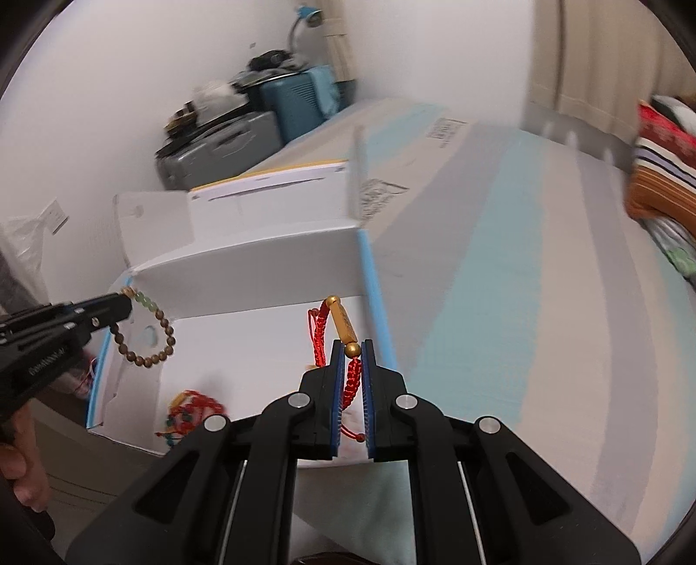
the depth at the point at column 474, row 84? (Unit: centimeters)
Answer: 81.8
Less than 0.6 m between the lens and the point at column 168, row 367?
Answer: yes
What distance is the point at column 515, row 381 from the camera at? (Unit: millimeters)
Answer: 271
